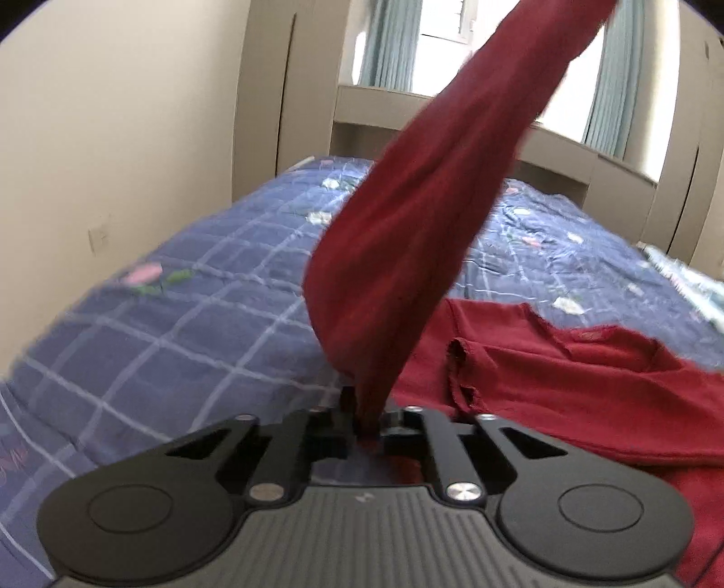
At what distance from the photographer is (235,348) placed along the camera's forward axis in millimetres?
240

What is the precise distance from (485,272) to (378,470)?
337mm

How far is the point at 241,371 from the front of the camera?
22.3 cm

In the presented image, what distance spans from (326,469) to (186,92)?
154.2 centimetres

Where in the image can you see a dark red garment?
(407, 217)

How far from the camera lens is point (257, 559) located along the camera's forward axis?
41 mm

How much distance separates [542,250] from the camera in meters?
0.572

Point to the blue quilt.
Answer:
[181, 326]

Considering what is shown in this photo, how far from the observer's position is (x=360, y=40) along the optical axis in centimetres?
146.7

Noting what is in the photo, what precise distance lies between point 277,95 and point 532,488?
6.027 feet

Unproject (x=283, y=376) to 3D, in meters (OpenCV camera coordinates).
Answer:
(-0.057, 0.044, 0.228)

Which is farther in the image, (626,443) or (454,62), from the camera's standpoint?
(454,62)

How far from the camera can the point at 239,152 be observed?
1.591 meters

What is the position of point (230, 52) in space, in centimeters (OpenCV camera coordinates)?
(-67.7, -130.4, 119.0)

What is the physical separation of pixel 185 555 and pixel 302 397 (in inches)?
7.01

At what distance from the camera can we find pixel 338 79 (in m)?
1.342

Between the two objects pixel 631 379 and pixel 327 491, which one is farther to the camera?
pixel 631 379

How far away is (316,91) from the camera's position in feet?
4.534

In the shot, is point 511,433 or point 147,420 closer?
point 511,433
